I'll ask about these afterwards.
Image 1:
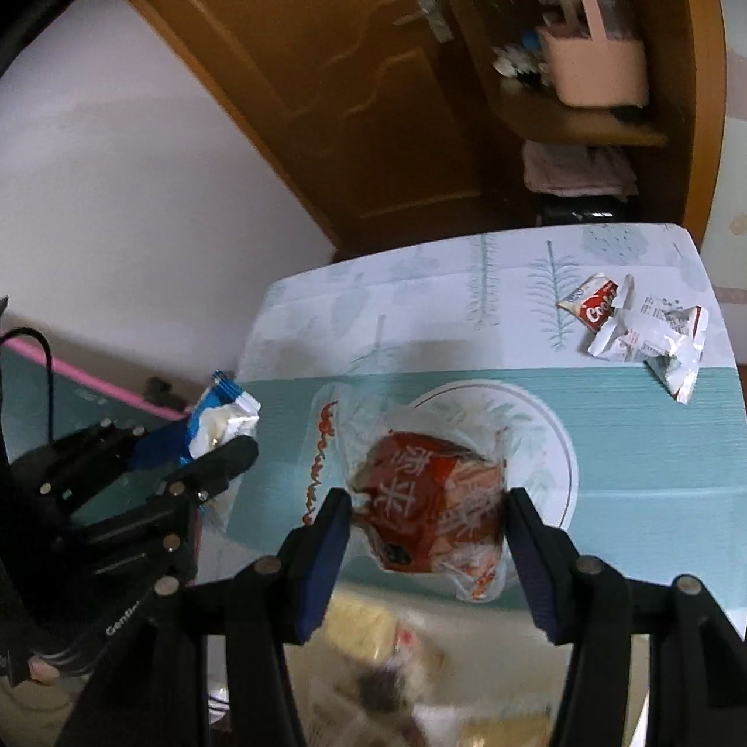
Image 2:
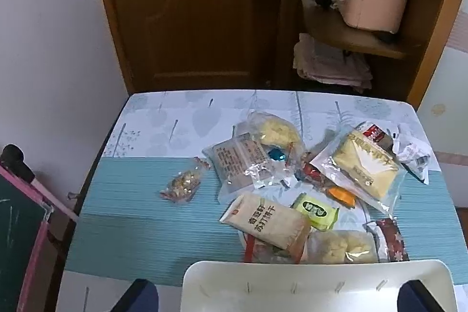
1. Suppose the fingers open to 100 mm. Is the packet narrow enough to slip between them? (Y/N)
Y
